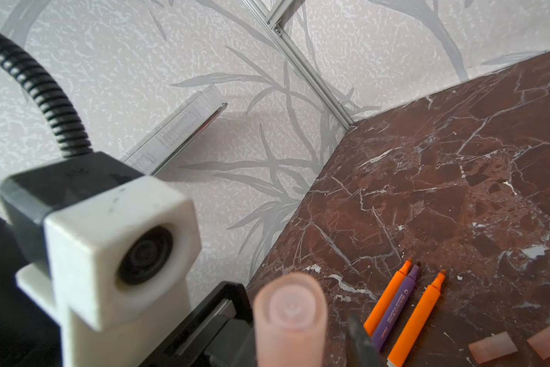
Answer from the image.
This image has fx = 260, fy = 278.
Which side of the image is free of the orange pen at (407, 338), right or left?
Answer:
Left.
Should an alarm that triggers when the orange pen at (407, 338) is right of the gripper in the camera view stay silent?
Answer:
No.
